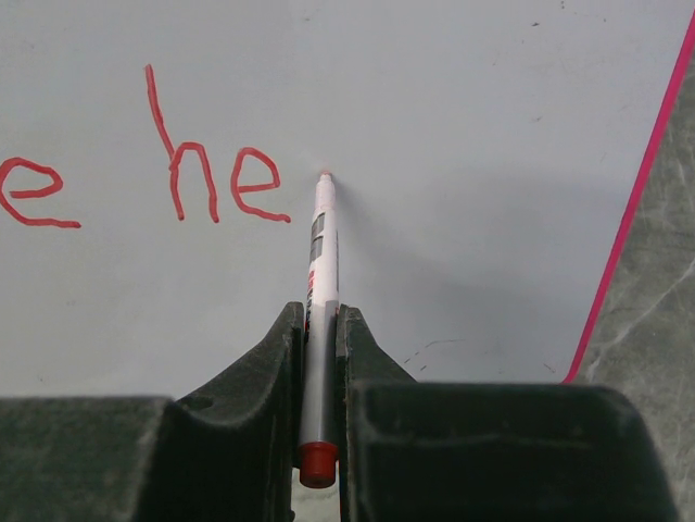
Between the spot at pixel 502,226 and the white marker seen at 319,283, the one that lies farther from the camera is the spot at pixel 502,226.
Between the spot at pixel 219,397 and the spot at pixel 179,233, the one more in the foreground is the spot at pixel 219,397.
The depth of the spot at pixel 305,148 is 8 in.
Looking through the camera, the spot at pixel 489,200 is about 9 in away.
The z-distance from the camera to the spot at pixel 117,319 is 9 in.
